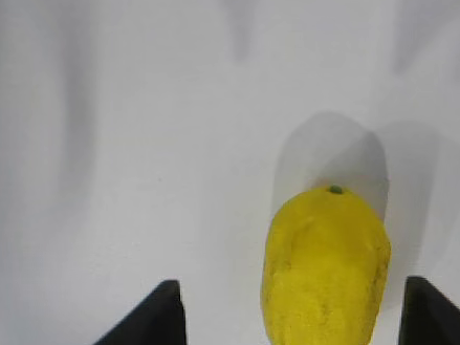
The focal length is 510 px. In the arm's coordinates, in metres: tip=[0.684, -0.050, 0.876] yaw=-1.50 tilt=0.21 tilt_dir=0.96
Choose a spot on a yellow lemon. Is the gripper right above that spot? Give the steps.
Yellow lemon: pixel (327, 245)
Going straight down, the gripper lands at: (309, 247)
Offset right in the image ≈ 0.006 m
Offset up in the image ≈ 0.001 m
Image right, in the arm's axes = (cos(yaw), sin(yaw)) = (cos(-1.50), sin(-1.50)) = (0.071, -0.997)
Image up, in the arm's axes = (-sin(yaw), cos(yaw)) = (0.997, 0.071)
Move = offset right × image right + offset up × image up = 0.006 × (0.071, -0.997) + 0.001 × (0.997, 0.071) = (0.001, -0.006) m
New position = tip + move = (0.684, -0.050) + (0.001, -0.006) = (0.685, -0.056) m
Length of the move = √(0.001² + (-0.006)²) = 0.006 m
Lined up (within 0.02 m)? 0.006 < 0.02, so yes
